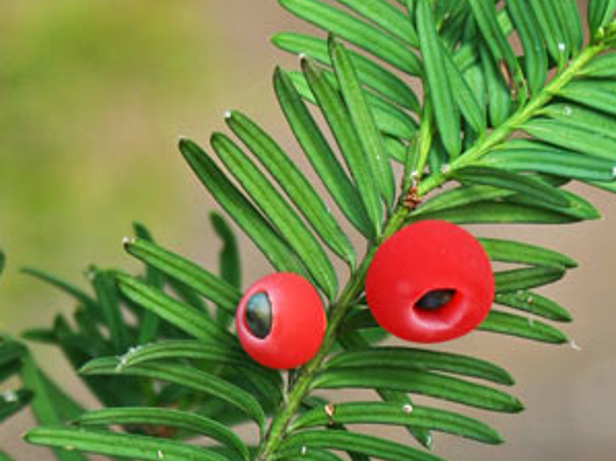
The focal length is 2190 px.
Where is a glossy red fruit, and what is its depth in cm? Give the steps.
Pixel: (429, 282)
Edges: (365, 297), (491, 268)
Span in the image = sqrt((491 - 365)^2 + (297 - 268)^2) = 129 px
Real span: about 1.1 cm
Distance from the camera = focal length * real span / span in the image = 2190 * 1.1 / 129 = 18.7 cm
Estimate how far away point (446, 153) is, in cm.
19.5
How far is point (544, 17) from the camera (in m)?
0.196
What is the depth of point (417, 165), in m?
0.195
